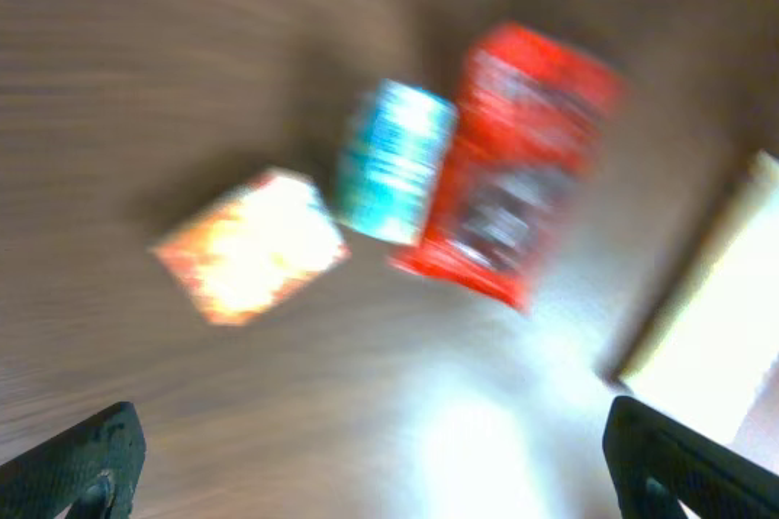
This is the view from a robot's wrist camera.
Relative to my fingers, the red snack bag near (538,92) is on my right.
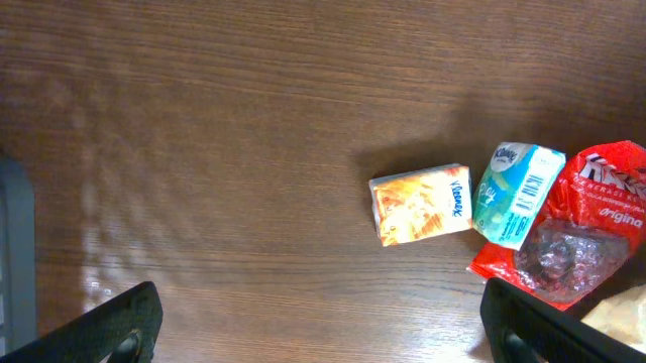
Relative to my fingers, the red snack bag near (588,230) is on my right.
